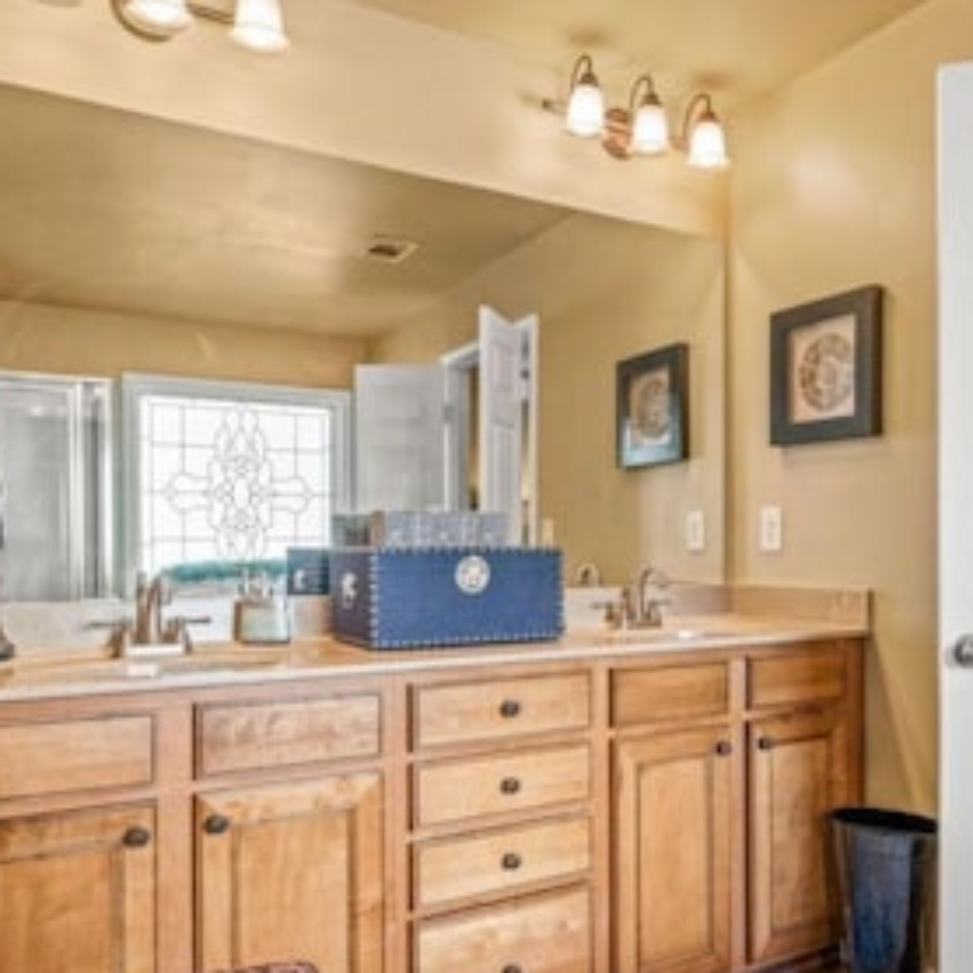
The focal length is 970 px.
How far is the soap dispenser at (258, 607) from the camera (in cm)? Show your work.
Edge pixels: (261, 569), (261, 645)
Physical size ~ 16.4 cm
Apparent size = 645 - 569 = 76 px
Distance from the camera = focal length * physical size / apparent size = 970 * 16.4 / 76 = 209.3 cm
